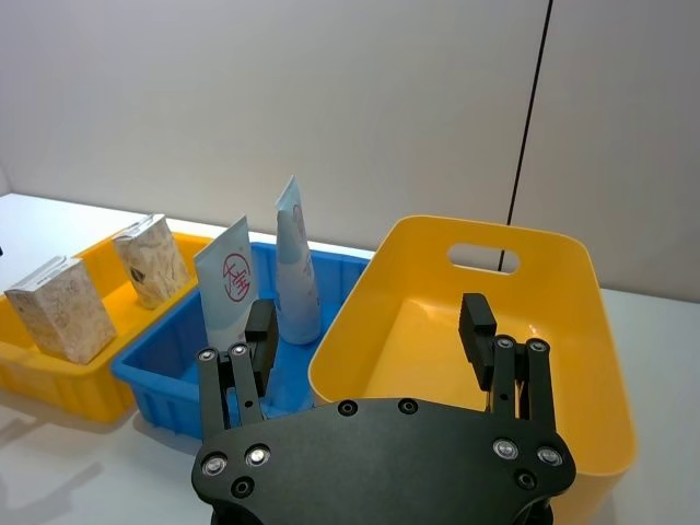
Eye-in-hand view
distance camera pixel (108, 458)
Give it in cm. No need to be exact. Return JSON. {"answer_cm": 34}
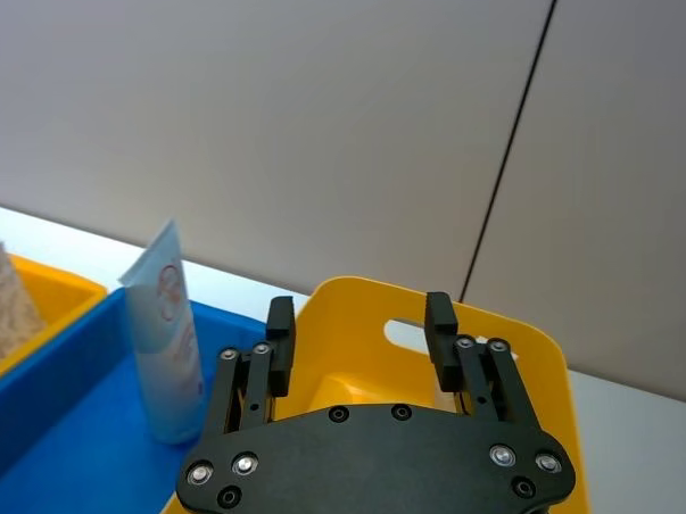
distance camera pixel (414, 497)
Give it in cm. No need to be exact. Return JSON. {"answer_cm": 9}
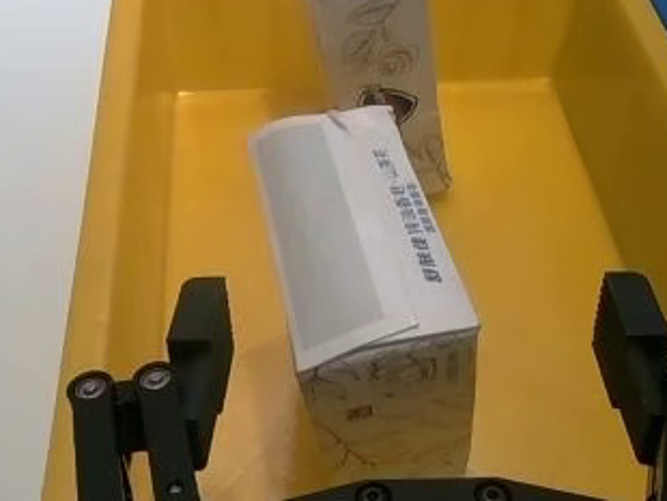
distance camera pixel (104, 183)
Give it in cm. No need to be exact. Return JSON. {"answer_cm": 24}
